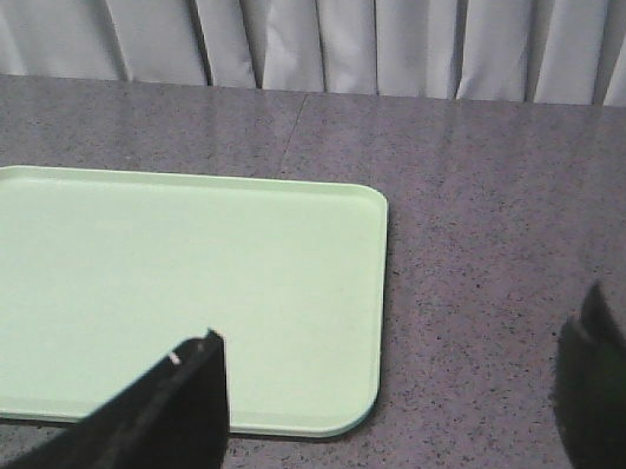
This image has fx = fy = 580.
> how much left or right till im lined up with the green tray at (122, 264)
Give it in cm.
left by 19.9 centimetres
> How deep is the green tray relative to the fingertips, in the gripper's pointing direction (cm)?
~30.9 centimetres
